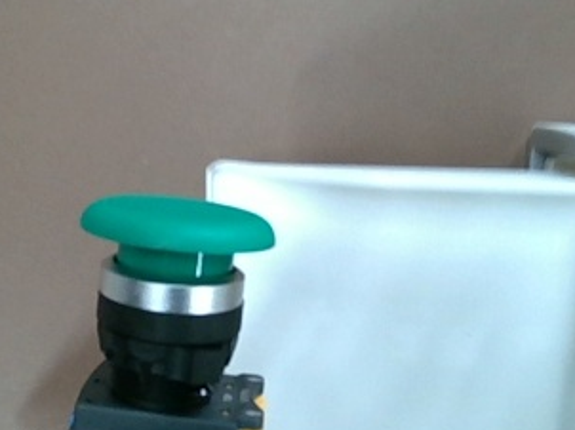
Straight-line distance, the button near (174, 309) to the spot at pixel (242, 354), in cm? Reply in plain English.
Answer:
The distance separating the button near (174, 309) and the spot at pixel (242, 354) is roughly 29.0 cm.
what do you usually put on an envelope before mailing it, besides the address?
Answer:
A stamp
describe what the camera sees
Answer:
A green mushroom-head push button on a black base stands in front of a white, rimmed tray-like object on a plain brownish surface.
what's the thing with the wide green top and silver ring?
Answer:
It's a mushroom-head push button.
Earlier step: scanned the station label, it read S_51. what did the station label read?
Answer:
S_51
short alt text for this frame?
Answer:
Green push button beside a white tray-like object
